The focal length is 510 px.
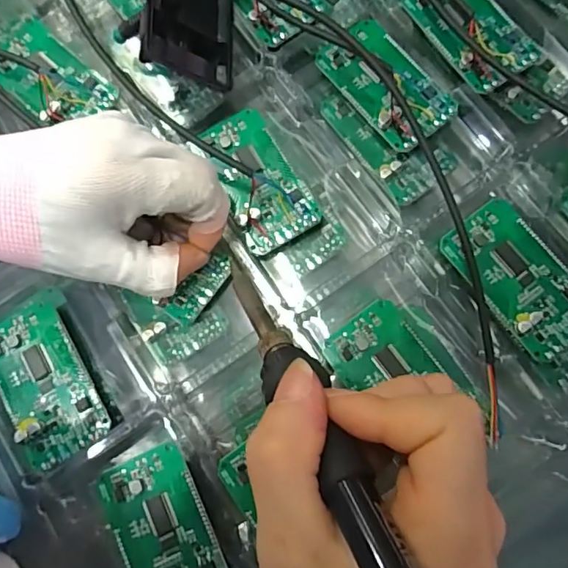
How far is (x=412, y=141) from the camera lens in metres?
0.256

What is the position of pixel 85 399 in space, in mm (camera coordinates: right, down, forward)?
(-93, 54, 243)

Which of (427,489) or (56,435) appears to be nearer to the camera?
(427,489)

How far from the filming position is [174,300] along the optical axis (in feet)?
0.819

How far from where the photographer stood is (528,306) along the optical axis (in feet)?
0.768

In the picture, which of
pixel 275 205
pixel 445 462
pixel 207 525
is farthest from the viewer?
pixel 275 205

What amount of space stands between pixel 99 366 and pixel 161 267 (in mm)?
74

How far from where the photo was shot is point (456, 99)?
10.15 inches

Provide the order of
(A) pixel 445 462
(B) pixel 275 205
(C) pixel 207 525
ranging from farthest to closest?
1. (B) pixel 275 205
2. (C) pixel 207 525
3. (A) pixel 445 462

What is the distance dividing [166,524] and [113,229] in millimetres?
131

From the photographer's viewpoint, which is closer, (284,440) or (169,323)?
(284,440)

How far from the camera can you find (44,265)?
0.216 metres

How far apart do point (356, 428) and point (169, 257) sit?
4.64 inches

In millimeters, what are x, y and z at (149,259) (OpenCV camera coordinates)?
(-57, -11, 221)

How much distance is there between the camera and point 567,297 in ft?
0.766

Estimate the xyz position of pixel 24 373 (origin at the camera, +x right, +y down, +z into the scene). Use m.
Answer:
(-0.124, 0.043, 0.249)

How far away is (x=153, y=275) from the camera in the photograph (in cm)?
22.2

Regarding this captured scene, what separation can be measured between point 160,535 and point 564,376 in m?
0.200

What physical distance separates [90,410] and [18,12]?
0.243 m

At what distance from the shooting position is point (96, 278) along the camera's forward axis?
0.722ft

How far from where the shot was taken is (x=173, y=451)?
233 millimetres

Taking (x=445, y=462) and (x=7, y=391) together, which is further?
(x=7, y=391)

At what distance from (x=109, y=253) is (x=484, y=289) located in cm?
17.1
